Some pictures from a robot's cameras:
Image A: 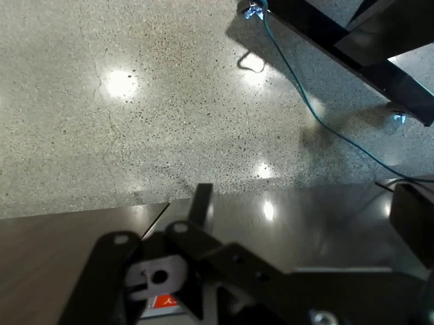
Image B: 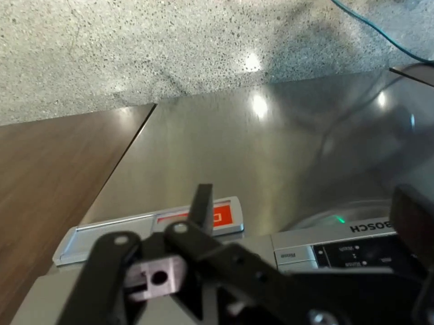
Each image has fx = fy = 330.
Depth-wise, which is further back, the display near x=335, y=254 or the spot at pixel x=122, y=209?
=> the spot at pixel x=122, y=209
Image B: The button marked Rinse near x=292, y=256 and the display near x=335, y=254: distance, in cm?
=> 3.2 cm
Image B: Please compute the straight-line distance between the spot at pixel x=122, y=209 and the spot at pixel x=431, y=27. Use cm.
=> 91.3 cm
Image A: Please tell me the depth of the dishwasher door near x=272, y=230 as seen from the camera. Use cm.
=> 63.1 cm
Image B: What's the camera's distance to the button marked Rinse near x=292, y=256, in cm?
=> 25.0 cm
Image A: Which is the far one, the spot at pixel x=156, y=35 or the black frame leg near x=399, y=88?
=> the spot at pixel x=156, y=35
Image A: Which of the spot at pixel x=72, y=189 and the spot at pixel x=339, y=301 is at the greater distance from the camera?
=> the spot at pixel x=72, y=189
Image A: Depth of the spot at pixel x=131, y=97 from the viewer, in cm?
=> 106.7 cm
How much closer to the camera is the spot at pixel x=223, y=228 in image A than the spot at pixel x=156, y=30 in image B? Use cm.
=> 20.7 cm
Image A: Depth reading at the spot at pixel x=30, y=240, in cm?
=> 77.7 cm
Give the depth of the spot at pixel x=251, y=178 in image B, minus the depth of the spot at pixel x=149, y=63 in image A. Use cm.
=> -66.0 cm
